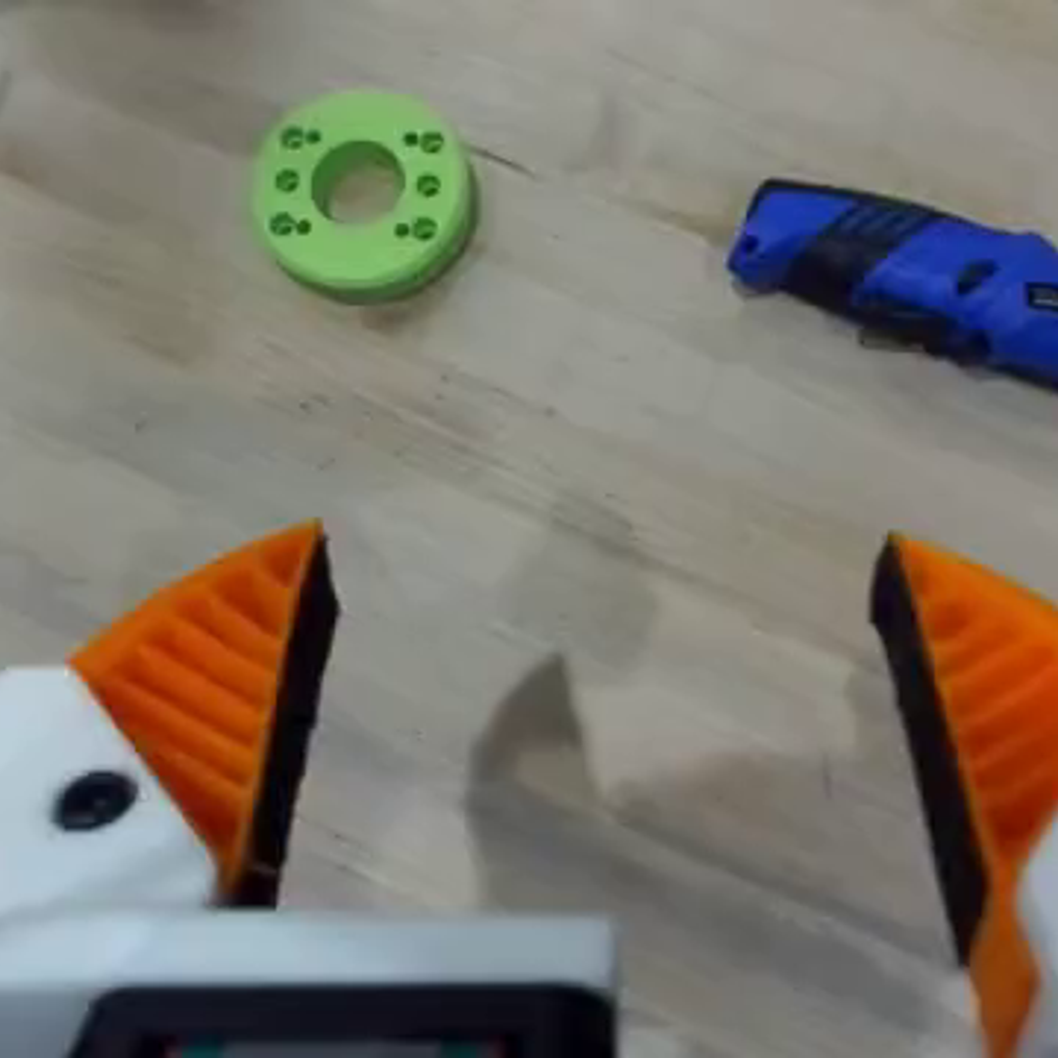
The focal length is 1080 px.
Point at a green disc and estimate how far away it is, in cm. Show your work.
Location: (377, 260)
Edges: (254, 196), (474, 196)
Apparent size = 474 - 254 = 220 px
Physical size ≈ 8.9 cm
Depth = focal length · physical size / apparent size = 1080 · 8.9 / 220 = 43.7 cm
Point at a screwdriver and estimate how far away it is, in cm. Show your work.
Location: (956, 289)
Edges: (1019, 373), (1054, 248)
Apparent size = √((1054 - 1019)² + (373 - 248)²) = 130 px
Physical size ≈ 4.7 cm
Depth = focal length · physical size / apparent size = 1080 · 4.7 / 130 = 39.0 cm
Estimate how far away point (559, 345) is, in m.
0.44
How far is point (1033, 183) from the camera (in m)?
0.45
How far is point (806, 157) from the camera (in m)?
0.45
